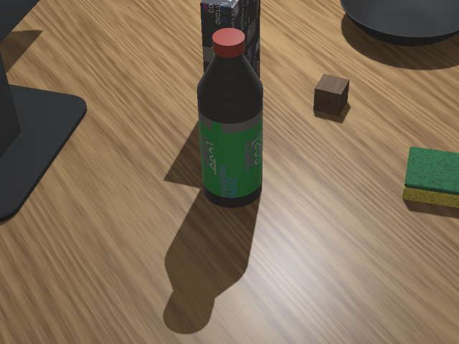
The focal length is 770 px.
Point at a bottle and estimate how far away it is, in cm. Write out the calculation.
Pixel: (230, 124)
Opposite edges: (199, 117), (262, 117)
Span in the image = 262 − 199 = 63 px
Real span ≈ 6.2 cm
Depth = focal length × real span / span in the image = 770 × 6.2 / 63 = 75.8 cm
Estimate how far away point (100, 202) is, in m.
0.825
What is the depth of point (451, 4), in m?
1.072
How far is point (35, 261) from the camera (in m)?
0.766
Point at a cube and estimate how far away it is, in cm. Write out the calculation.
Pixel: (330, 94)
Opposite edges: (327, 112), (335, 77)
Span in the image = √((335 − 327)² + (112 − 77)²) = 36 px
Real span ≈ 4.4 cm
Depth = focal length × real span / span in the image = 770 × 4.4 / 36 = 94.1 cm
